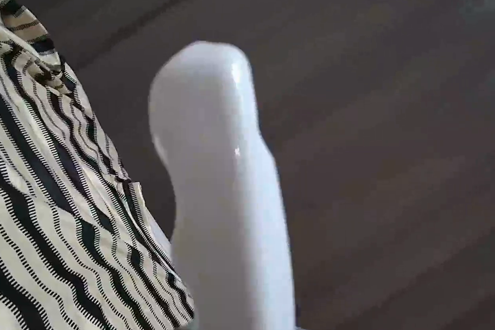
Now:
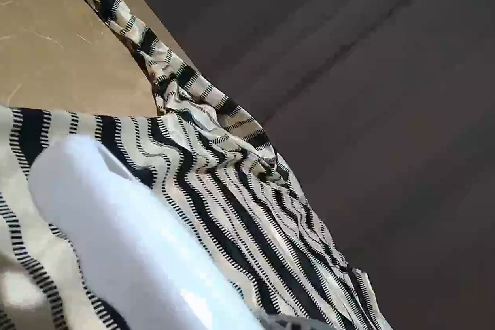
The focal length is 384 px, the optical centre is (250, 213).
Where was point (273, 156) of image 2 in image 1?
[58, 64]
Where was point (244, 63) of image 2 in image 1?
out of view
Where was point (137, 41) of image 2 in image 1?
out of view
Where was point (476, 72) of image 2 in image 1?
[296, 39]
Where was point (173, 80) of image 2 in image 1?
out of view
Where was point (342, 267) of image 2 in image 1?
[120, 179]
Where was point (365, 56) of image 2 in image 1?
[196, 6]
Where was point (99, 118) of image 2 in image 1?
out of view
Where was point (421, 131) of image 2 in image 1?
hidden
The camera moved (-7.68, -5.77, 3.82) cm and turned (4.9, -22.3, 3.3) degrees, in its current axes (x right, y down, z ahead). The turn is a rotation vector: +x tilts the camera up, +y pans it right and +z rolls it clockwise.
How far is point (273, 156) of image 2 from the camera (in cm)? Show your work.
Same point in image 1: (58, 64)
Lens distortion: too large to triangulate
Depth by eye ≈ 44.5 cm
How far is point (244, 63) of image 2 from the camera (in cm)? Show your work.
Same point in image 1: out of view, so can't triangulate
Depth by eye ≈ 107.2 cm
